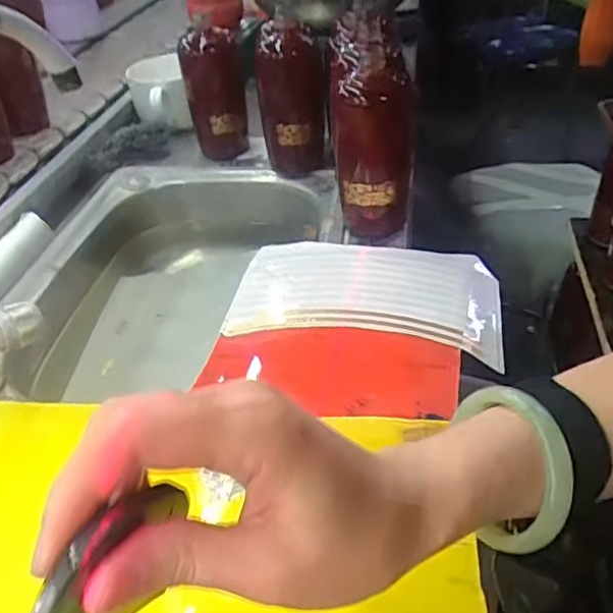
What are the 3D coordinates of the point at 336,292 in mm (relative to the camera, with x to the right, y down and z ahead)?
(33, -15, 649)

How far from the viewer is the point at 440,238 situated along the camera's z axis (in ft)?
3.76

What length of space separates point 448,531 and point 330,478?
6.4 centimetres

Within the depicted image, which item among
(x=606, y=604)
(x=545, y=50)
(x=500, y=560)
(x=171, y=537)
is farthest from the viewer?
(x=545, y=50)

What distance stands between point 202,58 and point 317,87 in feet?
0.53

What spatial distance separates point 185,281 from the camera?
77.6 cm

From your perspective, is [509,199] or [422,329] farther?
[509,199]

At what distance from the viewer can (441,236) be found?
114.9 centimetres

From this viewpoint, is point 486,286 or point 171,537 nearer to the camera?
point 171,537

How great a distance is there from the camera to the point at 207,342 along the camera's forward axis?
678 mm

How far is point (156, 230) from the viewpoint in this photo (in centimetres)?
81.0

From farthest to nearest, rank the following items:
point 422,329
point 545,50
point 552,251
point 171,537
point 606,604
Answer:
point 545,50
point 552,251
point 606,604
point 422,329
point 171,537

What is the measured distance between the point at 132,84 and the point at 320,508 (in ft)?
2.87

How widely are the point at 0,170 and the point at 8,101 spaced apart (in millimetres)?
115

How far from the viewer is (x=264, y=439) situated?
182 millimetres

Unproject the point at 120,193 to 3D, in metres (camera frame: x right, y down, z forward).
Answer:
(-0.253, -0.153, 0.801)

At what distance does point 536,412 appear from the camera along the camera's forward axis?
26.9 centimetres

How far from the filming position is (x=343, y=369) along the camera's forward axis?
49.2 cm

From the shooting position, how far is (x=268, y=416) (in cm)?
18.8

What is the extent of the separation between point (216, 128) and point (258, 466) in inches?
28.94

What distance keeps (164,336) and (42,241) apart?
178 mm

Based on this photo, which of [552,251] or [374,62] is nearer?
[374,62]

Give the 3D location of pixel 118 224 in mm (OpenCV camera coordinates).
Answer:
(-249, -108, 778)
